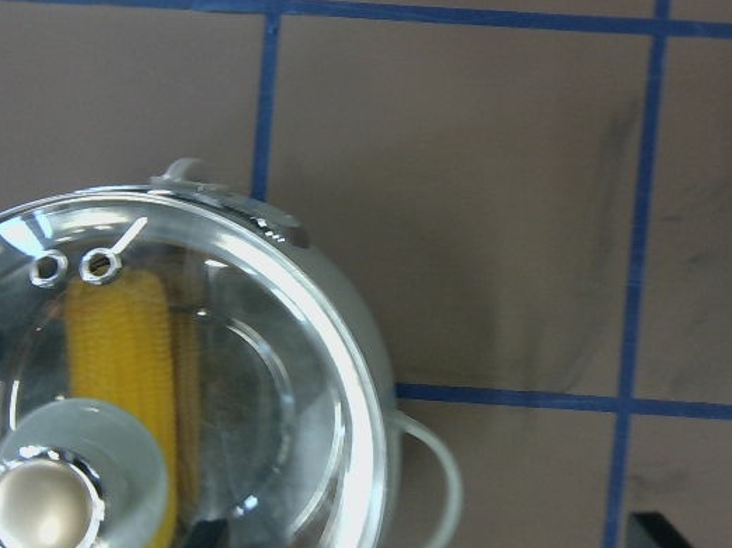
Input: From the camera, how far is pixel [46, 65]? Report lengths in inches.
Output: 16.3 inches
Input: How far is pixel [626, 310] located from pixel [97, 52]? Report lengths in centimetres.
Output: 36.8 centimetres
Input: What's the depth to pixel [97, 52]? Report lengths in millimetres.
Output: 412 millimetres
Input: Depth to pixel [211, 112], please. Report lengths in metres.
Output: 0.409 metres
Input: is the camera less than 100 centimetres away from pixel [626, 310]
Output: yes
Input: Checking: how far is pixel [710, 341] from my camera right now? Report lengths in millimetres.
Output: 395 millimetres
